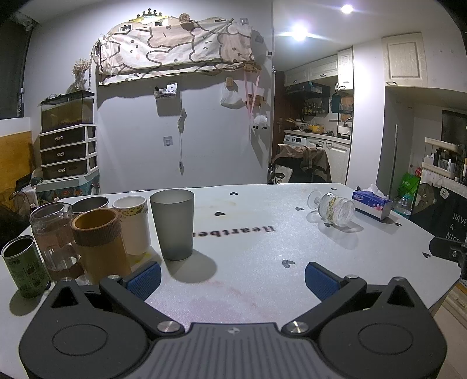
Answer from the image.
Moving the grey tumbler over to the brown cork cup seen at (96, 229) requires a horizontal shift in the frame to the left.
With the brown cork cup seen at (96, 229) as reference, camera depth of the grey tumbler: farther.
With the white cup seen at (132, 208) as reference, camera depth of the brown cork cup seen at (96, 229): closer.
